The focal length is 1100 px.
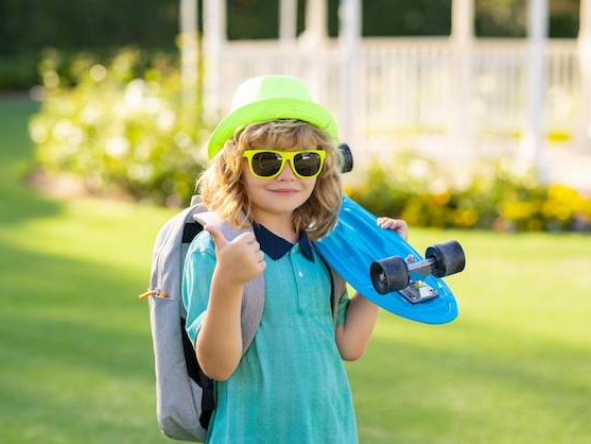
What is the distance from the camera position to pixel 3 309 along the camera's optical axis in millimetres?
6370

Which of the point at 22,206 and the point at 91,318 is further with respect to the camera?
the point at 22,206

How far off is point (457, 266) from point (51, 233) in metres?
6.89

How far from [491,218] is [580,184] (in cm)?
125

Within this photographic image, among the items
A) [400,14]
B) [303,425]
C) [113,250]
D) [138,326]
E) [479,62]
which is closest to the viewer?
[303,425]

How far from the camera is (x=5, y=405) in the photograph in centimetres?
472

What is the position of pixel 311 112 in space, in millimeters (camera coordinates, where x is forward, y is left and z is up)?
(2377, -34, 238)

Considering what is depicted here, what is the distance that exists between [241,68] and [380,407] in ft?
19.8

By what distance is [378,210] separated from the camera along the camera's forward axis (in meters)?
9.20

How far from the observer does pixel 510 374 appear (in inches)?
203

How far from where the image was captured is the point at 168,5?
81.8ft

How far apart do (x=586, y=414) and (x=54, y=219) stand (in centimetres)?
590

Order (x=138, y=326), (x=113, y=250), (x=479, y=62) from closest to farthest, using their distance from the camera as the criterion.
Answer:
1. (x=138, y=326)
2. (x=113, y=250)
3. (x=479, y=62)

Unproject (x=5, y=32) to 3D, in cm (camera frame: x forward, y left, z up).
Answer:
(2426, 643, 420)

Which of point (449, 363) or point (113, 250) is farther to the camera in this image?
point (113, 250)

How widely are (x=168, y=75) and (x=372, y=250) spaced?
9750 mm

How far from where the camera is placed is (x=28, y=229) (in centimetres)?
896

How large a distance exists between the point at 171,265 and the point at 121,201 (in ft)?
26.1

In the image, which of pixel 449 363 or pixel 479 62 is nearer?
pixel 449 363

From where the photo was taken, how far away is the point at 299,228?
8.20ft

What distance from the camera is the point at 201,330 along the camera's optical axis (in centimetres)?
224

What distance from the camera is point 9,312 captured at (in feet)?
20.6

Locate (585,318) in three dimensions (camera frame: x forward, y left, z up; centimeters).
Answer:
(615, -162, -54)
